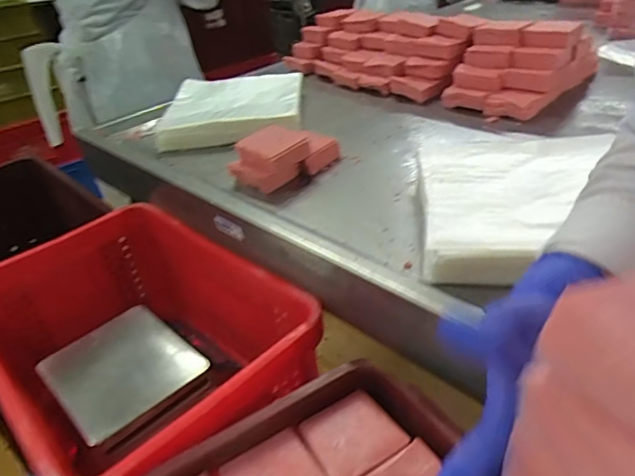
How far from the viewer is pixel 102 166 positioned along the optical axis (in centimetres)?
104.8

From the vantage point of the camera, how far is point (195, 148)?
100.9 centimetres

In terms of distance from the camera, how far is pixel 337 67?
1301 mm

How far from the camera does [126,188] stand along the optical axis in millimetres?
1060

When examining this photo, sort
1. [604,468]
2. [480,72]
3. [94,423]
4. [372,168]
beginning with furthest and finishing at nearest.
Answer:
[480,72] > [372,168] > [94,423] > [604,468]

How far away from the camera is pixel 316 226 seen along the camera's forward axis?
27.67 inches

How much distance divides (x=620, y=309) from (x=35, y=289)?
943 millimetres

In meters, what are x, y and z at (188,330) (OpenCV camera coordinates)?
(-0.244, 0.175, 0.916)

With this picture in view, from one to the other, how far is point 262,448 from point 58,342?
59.8cm

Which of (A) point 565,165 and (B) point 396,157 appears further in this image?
(B) point 396,157

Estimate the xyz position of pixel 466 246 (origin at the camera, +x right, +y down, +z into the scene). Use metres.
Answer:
(0.167, 0.010, 0.543)

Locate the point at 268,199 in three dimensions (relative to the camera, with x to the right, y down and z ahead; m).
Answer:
(-0.080, -0.062, 0.792)

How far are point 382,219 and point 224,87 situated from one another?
678 mm

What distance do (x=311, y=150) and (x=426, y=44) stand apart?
20.20 inches

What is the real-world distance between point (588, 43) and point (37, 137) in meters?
2.321

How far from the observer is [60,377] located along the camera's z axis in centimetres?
73.5

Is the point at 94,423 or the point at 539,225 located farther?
the point at 94,423

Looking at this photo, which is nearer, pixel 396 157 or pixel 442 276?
pixel 442 276

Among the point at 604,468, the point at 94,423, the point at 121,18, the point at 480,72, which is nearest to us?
the point at 604,468

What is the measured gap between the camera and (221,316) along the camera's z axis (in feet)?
2.897

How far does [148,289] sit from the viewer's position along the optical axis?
3.344 ft

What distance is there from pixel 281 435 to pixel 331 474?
0.236ft

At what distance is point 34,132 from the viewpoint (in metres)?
2.268
